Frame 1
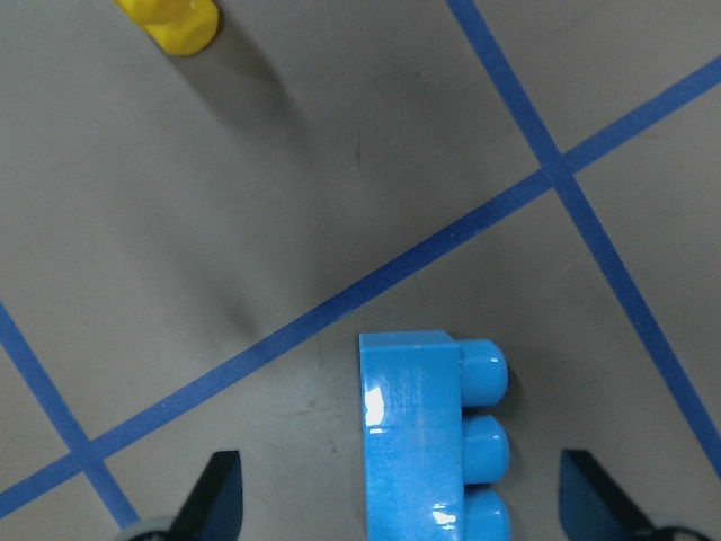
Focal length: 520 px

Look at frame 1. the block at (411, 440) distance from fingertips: 4.0 centimeters
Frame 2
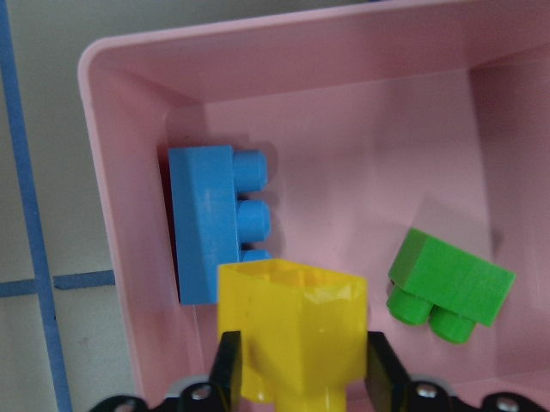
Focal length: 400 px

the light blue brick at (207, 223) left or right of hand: left
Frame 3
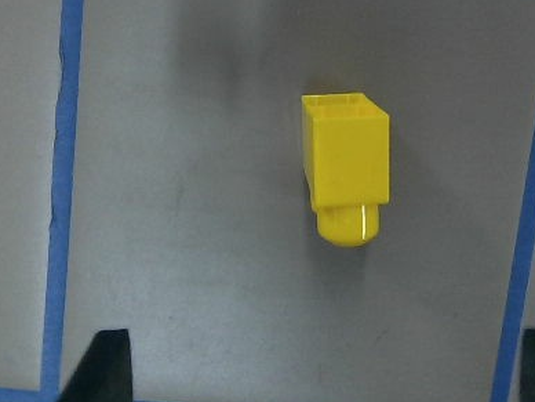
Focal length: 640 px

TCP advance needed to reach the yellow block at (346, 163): 10.2 centimeters
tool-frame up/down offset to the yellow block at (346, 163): 2.4 centimeters up
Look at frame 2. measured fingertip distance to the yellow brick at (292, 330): 3.4 centimeters
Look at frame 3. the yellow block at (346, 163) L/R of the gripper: right
